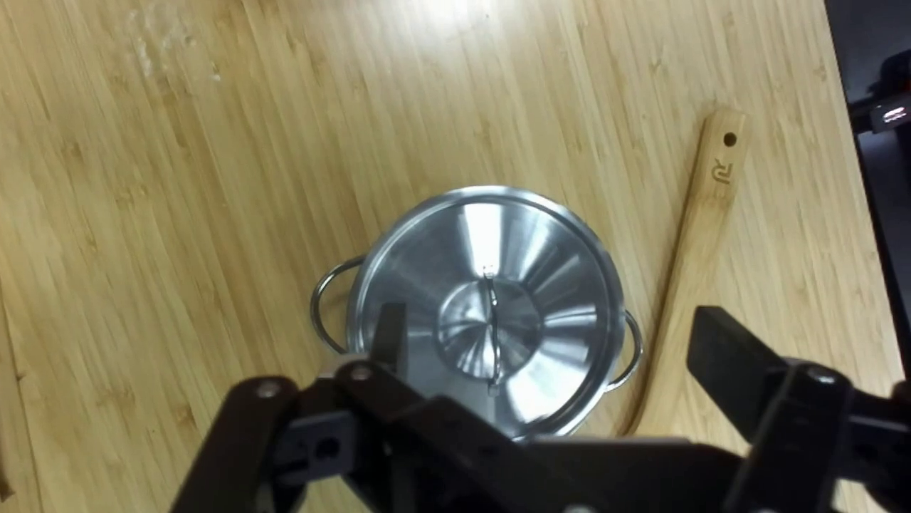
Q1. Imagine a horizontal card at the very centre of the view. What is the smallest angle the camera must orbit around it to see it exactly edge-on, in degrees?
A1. 83 deg

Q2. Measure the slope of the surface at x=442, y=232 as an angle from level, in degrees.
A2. 1 deg

